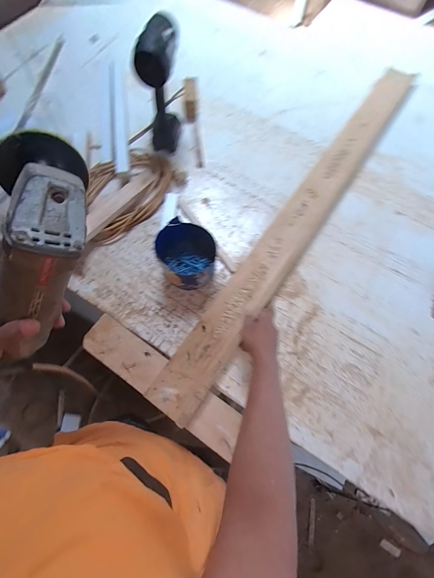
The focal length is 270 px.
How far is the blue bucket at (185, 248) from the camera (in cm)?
61.9
